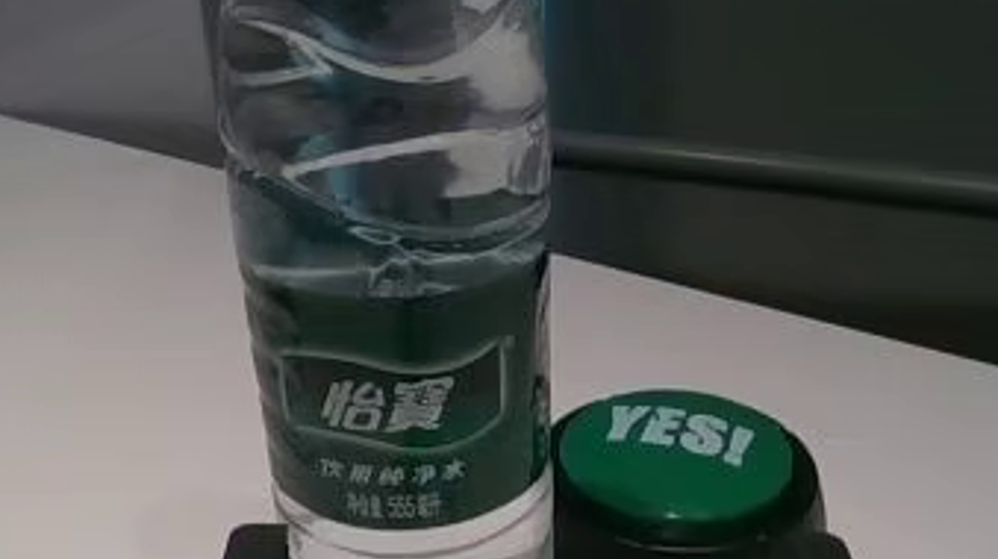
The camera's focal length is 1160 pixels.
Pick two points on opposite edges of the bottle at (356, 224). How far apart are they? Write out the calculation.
Real size ≈ 5.9 cm
Opposite edges: (238, 231), (546, 214)
Size in pixels = √((546 − 238)² + (231 − 214)²) = 308 px
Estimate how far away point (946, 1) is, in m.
0.71
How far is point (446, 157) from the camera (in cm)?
20.2
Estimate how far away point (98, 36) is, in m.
0.69
